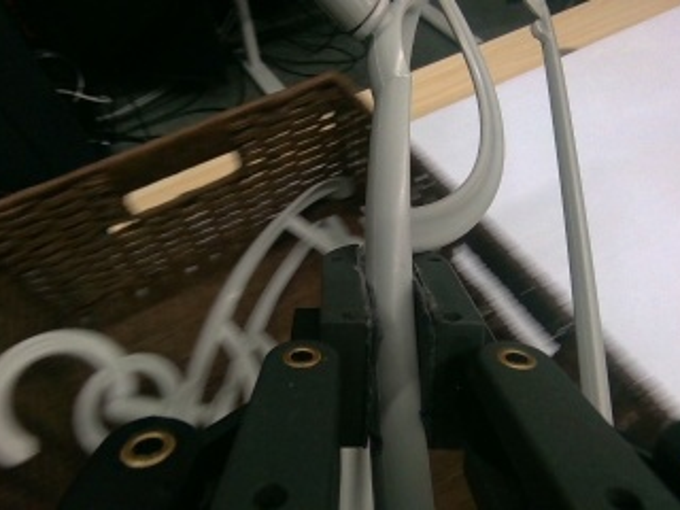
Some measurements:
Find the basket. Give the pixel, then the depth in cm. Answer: <83, 213>, 30.0 centimeters
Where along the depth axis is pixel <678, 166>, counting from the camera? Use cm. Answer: Close to 41.9 centimeters.
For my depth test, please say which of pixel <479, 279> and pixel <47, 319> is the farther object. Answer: My answer is pixel <47, 319>.
